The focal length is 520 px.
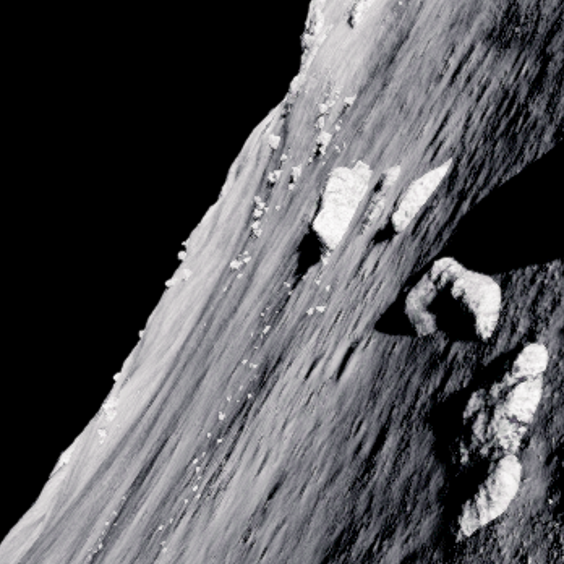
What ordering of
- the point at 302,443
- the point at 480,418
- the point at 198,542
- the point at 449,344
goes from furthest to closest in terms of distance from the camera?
the point at 198,542 > the point at 302,443 > the point at 449,344 > the point at 480,418

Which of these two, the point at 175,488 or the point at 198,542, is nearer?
the point at 198,542

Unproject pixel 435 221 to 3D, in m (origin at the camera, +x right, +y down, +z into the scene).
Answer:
(5.00, -1.98, 16.33)

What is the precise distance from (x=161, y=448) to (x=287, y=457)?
101ft

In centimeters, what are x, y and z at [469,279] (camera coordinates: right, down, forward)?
(407, -6, 1087)

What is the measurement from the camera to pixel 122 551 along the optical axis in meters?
33.2

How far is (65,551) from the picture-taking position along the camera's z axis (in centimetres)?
5955

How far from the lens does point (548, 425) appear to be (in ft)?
22.1

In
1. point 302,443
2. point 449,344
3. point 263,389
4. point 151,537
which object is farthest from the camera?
point 151,537

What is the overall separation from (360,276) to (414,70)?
2397 centimetres

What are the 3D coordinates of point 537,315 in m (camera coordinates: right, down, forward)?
(4.29, 0.55, 8.33)

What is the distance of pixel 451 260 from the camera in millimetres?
12182

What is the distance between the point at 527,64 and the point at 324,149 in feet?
159

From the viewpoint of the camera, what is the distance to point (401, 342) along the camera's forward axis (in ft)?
44.4

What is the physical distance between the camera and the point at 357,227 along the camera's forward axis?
85.3 ft

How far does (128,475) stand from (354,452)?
47208mm

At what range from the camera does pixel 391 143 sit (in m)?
31.3

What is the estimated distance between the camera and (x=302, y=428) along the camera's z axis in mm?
17115

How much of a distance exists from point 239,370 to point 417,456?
24.5 metres

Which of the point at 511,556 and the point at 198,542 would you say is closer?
the point at 511,556

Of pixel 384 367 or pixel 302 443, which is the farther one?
pixel 302 443

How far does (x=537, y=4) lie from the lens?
62.9ft

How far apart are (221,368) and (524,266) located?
33082 millimetres
